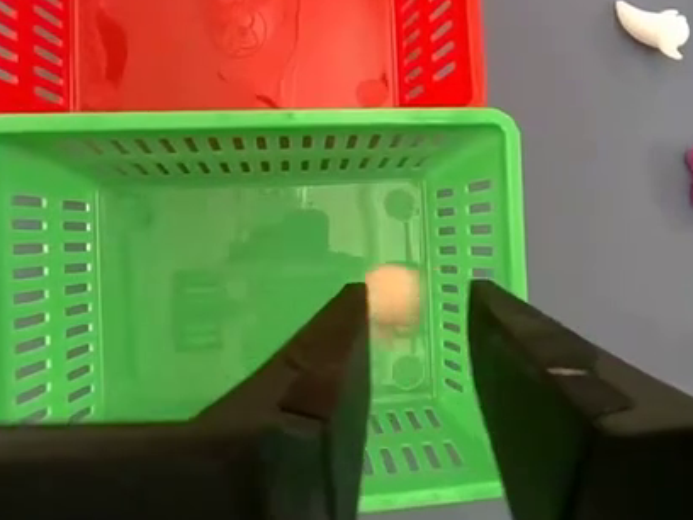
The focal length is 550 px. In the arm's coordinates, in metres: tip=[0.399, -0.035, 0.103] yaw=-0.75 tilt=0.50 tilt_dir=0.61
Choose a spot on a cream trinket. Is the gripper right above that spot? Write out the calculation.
Cream trinket: pixel (393, 298)
Going straight down, the gripper lands at: (357, 304)
Error right in the picture ≈ 0.013 m
Error up in the picture ≈ 0.002 m
Picture right, in the arm's axes = (cos(yaw), sin(yaw)) = (cos(-0.75), sin(-0.75)) = (0.732, -0.682)
Picture up, in the arm's axes = (-sin(yaw), cos(yaw)) = (0.682, 0.732)
Move = error right × picture right + error up × picture up = 0.013 × (0.732, -0.682) + 0.002 × (0.682, 0.732) = (0.011, -0.007) m
Target = tip + move = (0.399, -0.035) + (0.011, -0.007) = (0.410, -0.042) m
Distance to move = √(0.011² + (-0.007)²) = 0.013 m
Lined up (within 0.02 m)? 0.013 < 0.02, so yes
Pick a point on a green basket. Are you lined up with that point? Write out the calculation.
Green basket: pixel (28, 257)
Going straight down, the gripper lands at: (357, 304)
Error right in the picture ≈ -0.101 m
Error up in the picture ≈ 0.013 m
Picture right, in the arm's axes = (cos(yaw), sin(yaw)) = (cos(-0.75), sin(-0.75)) = (0.732, -0.682)
Picture up, in the arm's axes = (-sin(yaw), cos(yaw)) = (0.682, 0.732)
Move = error right × picture right + error up × picture up = -0.101 × (0.732, -0.682) + 0.013 × (0.682, 0.732) = (-0.065, 0.078) m
Target = tip + move = (0.399, -0.035) + (-0.065, 0.078) = (0.334, 0.043) m
Distance to move = √((-0.065)² + 0.078²) = 0.102 m
Lined up (within 0.02 m)? 0.102 ≥ 0.02, so no
